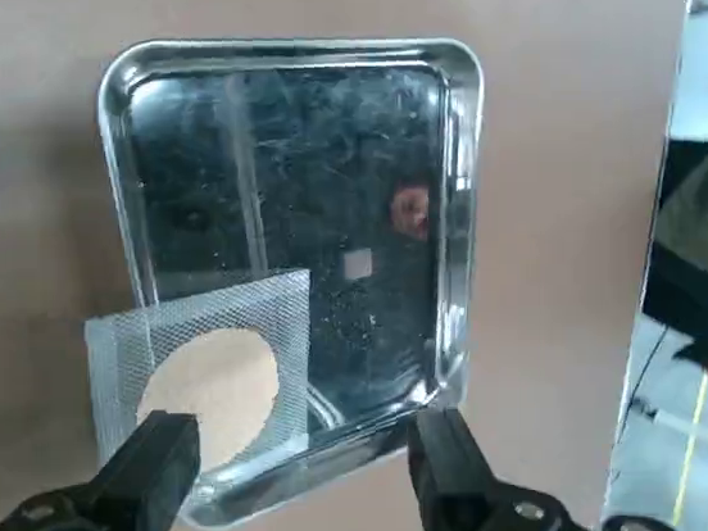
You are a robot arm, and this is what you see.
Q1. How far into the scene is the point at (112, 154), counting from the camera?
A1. 0.202m

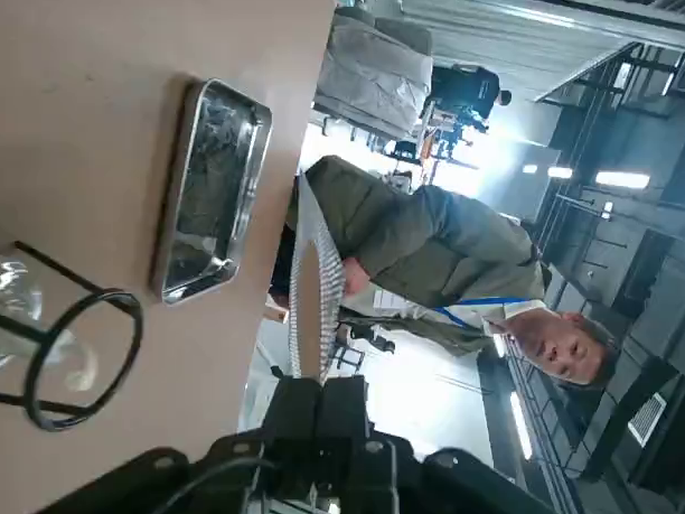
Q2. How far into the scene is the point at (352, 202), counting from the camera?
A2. 1.057m

